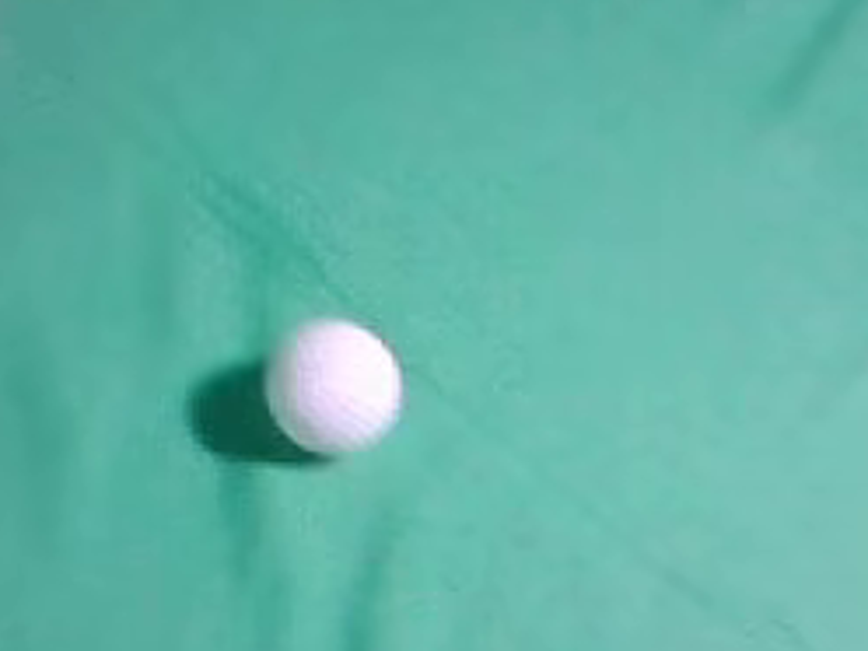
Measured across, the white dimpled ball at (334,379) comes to 4.1 cm.
